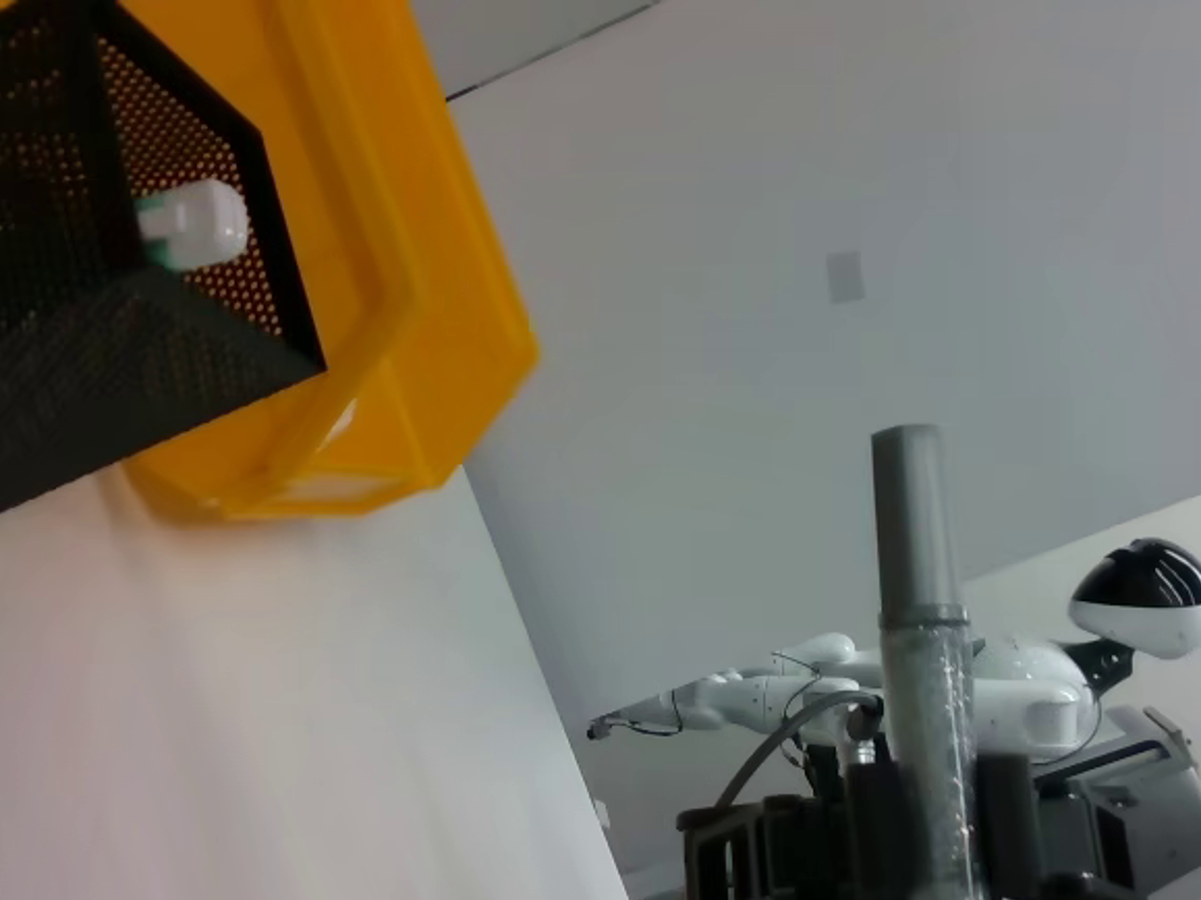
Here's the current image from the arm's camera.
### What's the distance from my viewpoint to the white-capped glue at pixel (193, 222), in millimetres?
Looks like 246 millimetres.

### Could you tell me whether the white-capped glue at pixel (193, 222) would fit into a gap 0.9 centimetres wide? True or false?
False.

